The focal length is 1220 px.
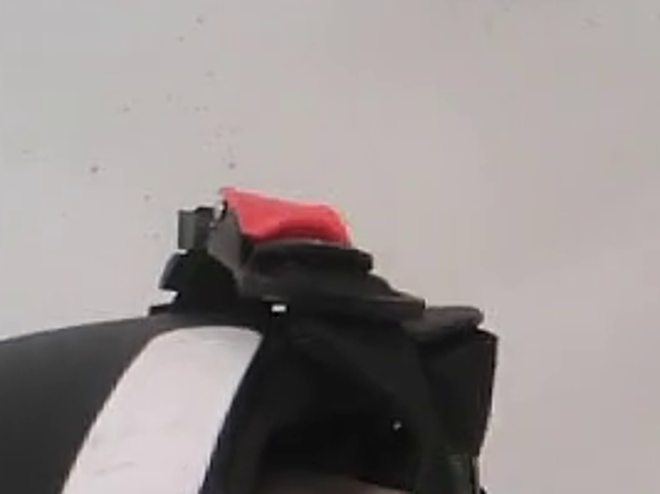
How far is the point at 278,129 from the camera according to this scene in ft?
1.979

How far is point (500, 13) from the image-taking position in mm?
604

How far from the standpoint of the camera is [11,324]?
2.019 ft

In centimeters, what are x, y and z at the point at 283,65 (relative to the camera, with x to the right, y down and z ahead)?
(-2.2, -8.6, 58.8)

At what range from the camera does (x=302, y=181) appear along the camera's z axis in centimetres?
61.9

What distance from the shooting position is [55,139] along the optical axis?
574 millimetres

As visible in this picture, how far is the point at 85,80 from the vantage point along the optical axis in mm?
564

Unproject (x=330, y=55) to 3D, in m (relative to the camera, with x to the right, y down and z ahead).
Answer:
(0.000, -0.092, 0.592)

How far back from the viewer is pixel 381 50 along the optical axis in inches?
23.53

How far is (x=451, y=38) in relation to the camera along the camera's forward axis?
1.980 ft

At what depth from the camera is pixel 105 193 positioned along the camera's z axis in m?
0.595
